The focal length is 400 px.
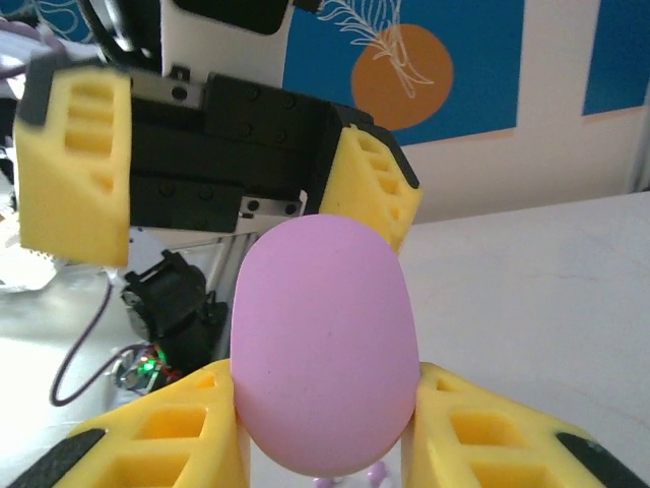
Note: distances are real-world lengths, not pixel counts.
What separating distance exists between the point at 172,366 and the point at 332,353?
18.44 inches

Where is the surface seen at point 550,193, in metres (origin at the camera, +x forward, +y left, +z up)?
(0.744, -0.428, 0.094)

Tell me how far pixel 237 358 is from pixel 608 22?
0.77 m

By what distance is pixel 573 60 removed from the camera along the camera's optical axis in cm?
62.1

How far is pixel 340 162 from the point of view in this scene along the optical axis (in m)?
0.16

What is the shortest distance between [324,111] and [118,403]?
47.4 centimetres

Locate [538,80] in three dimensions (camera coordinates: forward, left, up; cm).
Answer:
(63.8, -34.8, 26.3)

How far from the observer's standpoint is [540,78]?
0.64m

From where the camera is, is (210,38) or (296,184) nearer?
(210,38)

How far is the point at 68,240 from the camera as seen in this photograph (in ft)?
0.32

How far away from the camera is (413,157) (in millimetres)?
706

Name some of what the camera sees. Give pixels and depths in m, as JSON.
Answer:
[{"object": "case", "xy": [325, 347], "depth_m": 0.081}]

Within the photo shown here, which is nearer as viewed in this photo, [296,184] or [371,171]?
[371,171]

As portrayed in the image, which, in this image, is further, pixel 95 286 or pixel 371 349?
pixel 95 286

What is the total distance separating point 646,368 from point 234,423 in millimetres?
488

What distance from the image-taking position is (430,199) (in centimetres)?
75.0

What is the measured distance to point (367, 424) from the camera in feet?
0.26

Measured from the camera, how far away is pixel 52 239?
98 mm
